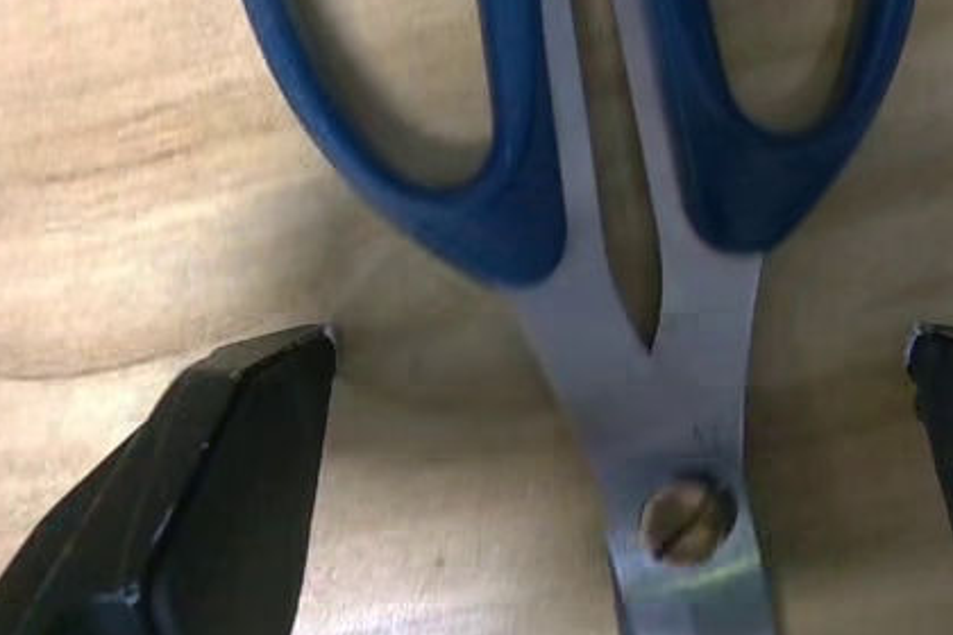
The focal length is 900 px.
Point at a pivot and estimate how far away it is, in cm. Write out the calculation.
Position in the image: (693, 518)
Endpoints: (652, 556), (722, 486)
Size in pixels = sqrt((722 - 652)^2 + (556 - 486)^2) = 99 px
Real size ≈ 1.2 cm
Depth = focal length * real size / size in pixels = 900 * 1.2 / 99 = 10.9 cm
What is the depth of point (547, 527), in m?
0.109
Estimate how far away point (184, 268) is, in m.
0.110
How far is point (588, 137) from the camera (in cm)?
10.4
